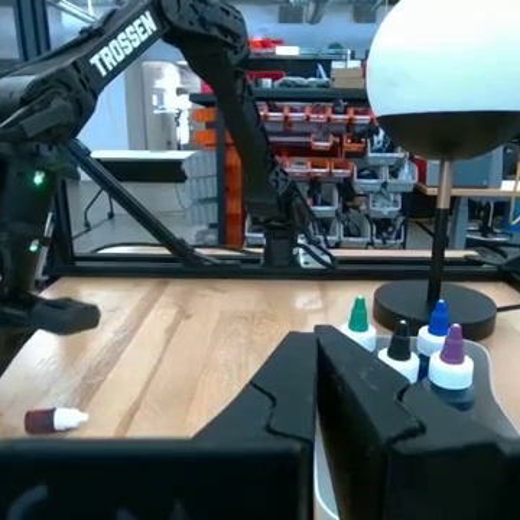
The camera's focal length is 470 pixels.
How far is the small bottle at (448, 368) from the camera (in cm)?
30.6
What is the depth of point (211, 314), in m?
0.618
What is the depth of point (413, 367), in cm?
30.8
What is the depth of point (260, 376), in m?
0.078
